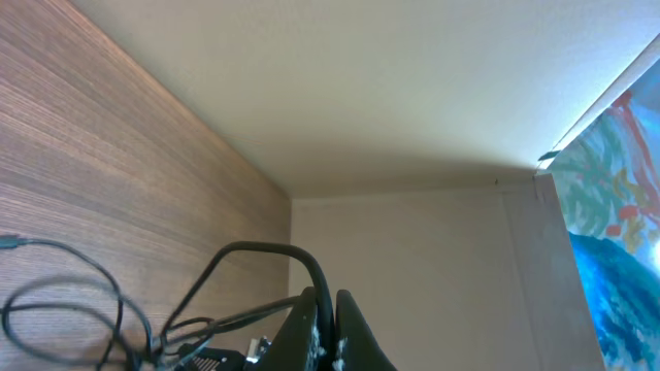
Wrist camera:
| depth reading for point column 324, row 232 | 103.7 centimeters. |
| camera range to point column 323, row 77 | 54.4 centimeters. |
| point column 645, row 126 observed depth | 214.9 centimeters. |
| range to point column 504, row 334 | 80.6 centimeters. |
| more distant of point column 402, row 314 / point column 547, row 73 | Point column 402, row 314. |
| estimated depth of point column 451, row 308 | 86.0 centimeters. |
